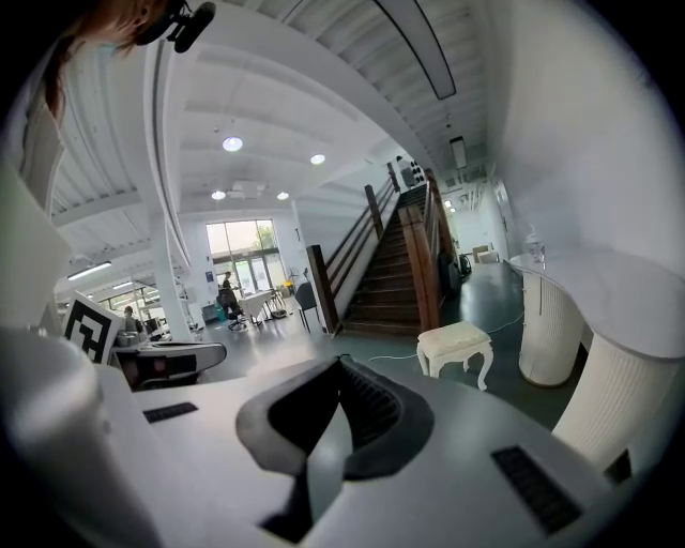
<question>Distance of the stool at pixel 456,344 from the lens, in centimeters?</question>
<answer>69.1</answer>
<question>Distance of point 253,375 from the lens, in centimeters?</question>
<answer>158.7</answer>
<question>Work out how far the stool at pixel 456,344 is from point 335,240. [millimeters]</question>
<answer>2164</answer>
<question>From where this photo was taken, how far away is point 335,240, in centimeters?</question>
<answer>251.7</answer>
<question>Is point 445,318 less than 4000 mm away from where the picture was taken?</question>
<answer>yes</answer>
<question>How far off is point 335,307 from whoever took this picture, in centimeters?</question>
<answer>224.0</answer>
